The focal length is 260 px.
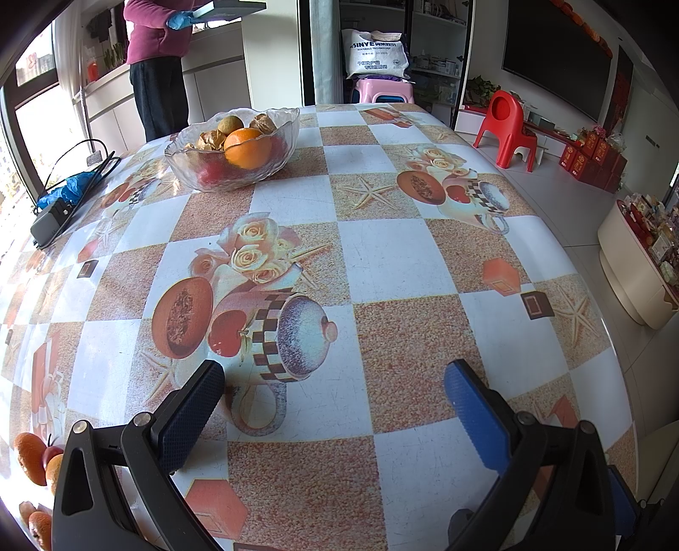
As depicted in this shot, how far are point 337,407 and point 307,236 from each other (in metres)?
0.105

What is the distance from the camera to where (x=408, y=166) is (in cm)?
22.0

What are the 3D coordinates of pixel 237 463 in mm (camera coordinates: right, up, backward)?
(-41, -74, -88)

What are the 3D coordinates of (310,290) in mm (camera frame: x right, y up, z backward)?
(-12, -1, -139)

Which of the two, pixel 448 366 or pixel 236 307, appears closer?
pixel 448 366

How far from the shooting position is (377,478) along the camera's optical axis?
8.5 cm

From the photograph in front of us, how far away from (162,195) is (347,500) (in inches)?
11.07

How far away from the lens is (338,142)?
25.2 cm

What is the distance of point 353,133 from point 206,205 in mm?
190

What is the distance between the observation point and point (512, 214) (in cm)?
17.7

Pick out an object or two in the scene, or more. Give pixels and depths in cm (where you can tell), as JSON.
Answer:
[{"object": "orange", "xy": [247, 146], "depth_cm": 15.6}, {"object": "table", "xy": [382, 263], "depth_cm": 15.0}, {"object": "glass bowl", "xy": [238, 170]}]

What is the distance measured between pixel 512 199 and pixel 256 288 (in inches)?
8.94

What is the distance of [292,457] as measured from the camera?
0.298 feet

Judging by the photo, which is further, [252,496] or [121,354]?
[121,354]

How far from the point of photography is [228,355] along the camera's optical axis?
0.117 meters

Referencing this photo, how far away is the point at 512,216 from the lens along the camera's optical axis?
0.176 metres

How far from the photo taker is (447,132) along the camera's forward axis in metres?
0.274
